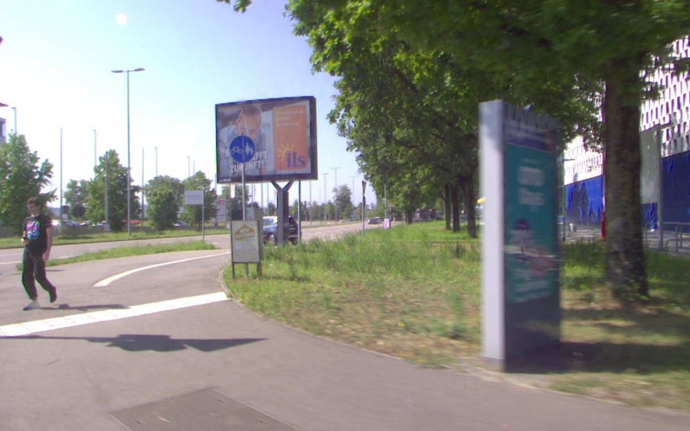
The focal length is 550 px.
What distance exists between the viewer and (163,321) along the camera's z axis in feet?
24.5

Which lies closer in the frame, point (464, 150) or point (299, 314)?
point (299, 314)

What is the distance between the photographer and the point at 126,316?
8.01m

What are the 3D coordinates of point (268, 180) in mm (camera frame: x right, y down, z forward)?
(-2756, -1209, 19598)

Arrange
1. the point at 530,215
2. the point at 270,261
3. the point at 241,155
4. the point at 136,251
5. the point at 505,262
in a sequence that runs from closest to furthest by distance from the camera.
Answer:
1. the point at 505,262
2. the point at 530,215
3. the point at 241,155
4. the point at 270,261
5. the point at 136,251

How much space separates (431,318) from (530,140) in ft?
7.82

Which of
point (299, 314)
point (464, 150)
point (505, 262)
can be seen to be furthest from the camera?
point (464, 150)

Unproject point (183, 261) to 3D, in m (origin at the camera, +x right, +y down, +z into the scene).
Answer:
(-4.85, 1.32, 16.30)

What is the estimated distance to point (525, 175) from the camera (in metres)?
5.53

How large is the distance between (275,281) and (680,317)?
673 centimetres

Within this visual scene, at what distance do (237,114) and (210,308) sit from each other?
42.2 ft

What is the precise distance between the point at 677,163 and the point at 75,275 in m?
32.8

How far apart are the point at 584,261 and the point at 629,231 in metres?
7.55

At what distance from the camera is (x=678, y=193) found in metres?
33.1

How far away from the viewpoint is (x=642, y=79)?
867 cm

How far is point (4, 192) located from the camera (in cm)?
5221

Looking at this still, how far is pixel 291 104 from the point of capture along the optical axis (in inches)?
773

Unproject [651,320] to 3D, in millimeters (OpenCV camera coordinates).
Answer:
(4136, 1363, 7753)

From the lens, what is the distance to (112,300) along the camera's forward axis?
30.9 feet

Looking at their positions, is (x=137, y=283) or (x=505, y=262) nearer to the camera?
(x=505, y=262)

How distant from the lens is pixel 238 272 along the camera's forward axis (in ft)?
40.2

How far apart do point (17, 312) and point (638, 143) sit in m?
9.90

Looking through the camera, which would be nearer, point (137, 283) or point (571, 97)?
point (137, 283)
